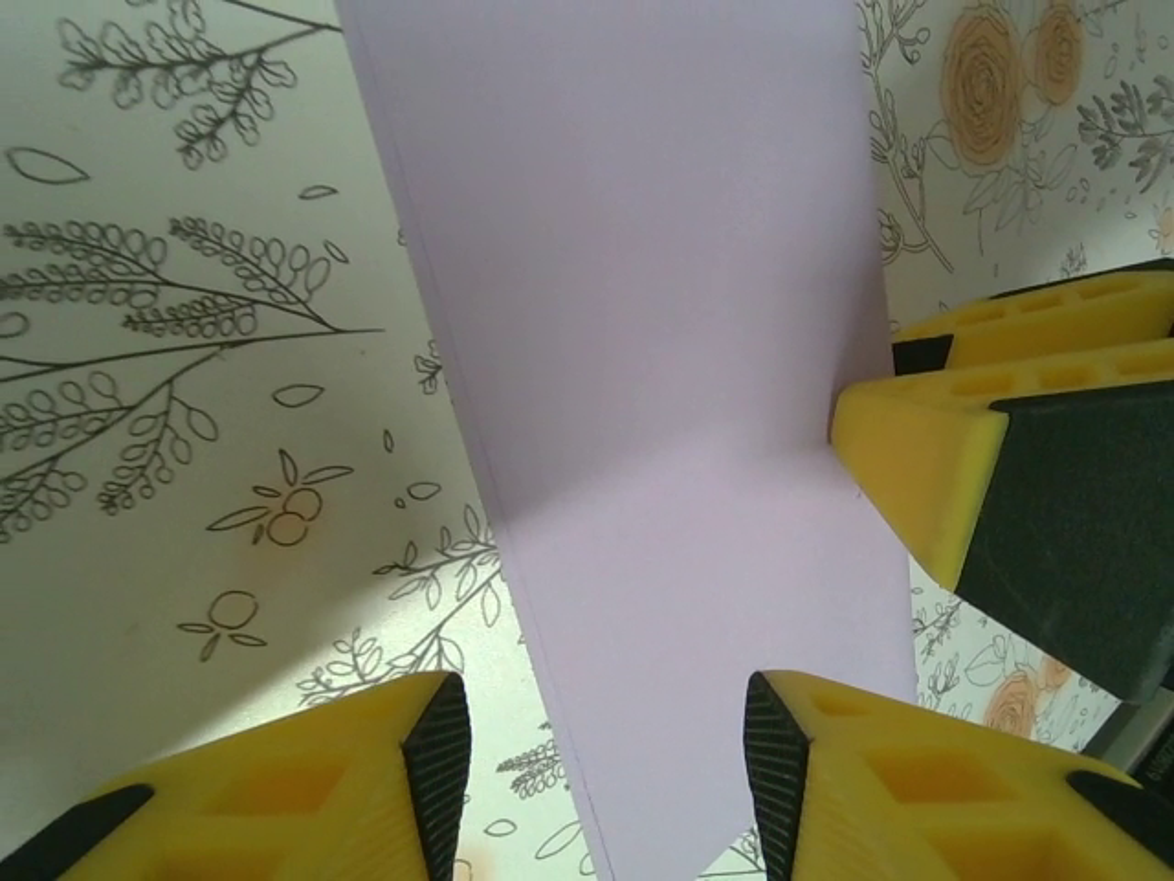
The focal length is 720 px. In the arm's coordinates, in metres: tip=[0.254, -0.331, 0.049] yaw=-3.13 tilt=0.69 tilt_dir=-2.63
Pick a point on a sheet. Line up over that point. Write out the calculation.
Sheet: pixel (661, 368)
Spot straight below the gripper: (489, 624)
Offset right in the picture ≈ 0.035 m
Offset up in the picture ≈ 0.042 m
Picture right, in the arm's axes = (cos(yaw), sin(yaw)) = (cos(-3.13), sin(-3.13)) = (-1.000, -0.012)
Picture up, in the arm's axes = (-sin(yaw), cos(yaw)) = (0.012, -1.000)
Move = offset right × picture right + offset up × picture up = 0.035 × (-1.000, -0.012) + 0.042 × (0.012, -1.000) = (-0.034, -0.042) m
New position = tip + move = (0.254, -0.331) + (-0.034, -0.042) = (0.220, -0.373) m
Distance to move = √((-0.034)² + (-0.042)²) = 0.054 m
Already lined up (within 0.02 m)? 0.054 ≥ 0.02, so no
